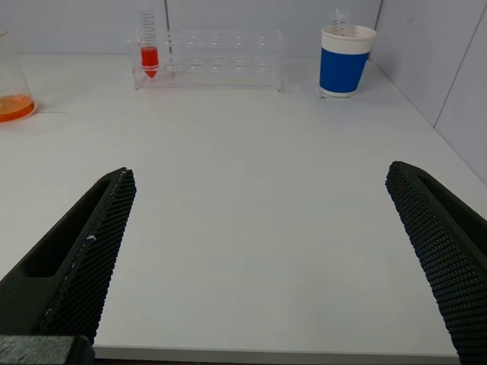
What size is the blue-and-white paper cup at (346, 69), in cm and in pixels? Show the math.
True size ~ 10.9 cm
Edge pixels: (345, 96), (349, 25)
Size in the image = sqrt((349 - 345)**2 + (96 - 25)**2) = 71 px
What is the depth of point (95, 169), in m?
0.366
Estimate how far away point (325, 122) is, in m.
0.456
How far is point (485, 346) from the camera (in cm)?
7.4
